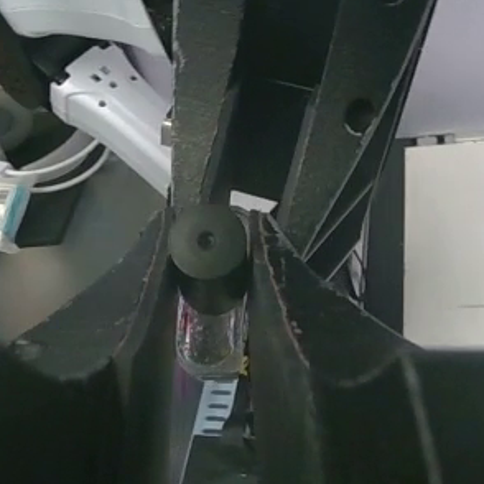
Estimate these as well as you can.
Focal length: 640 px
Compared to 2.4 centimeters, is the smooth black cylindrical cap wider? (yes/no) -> no
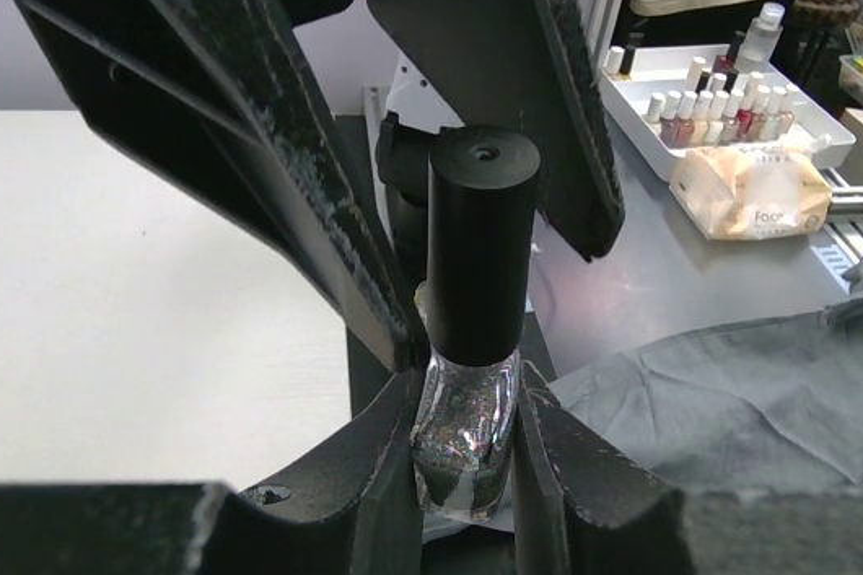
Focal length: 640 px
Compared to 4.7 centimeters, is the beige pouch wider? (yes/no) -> yes
